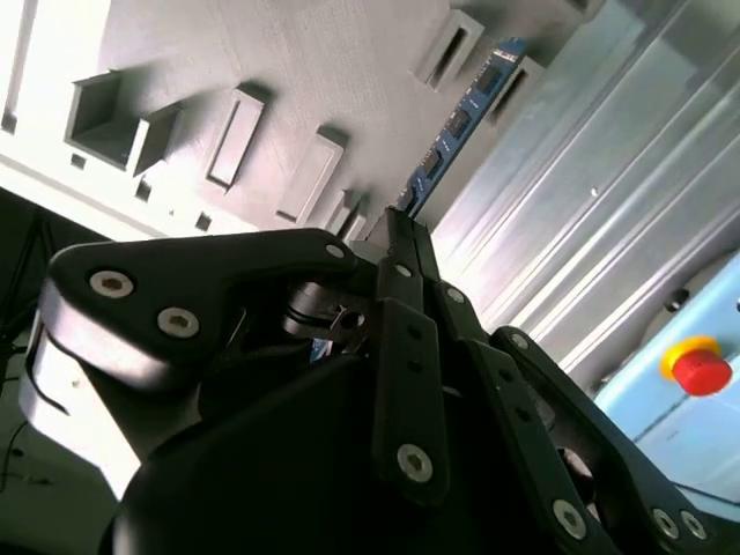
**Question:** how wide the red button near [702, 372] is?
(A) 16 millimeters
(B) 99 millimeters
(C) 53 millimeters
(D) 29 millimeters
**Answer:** D

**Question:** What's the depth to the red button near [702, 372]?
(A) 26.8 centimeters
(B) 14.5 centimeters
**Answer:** A

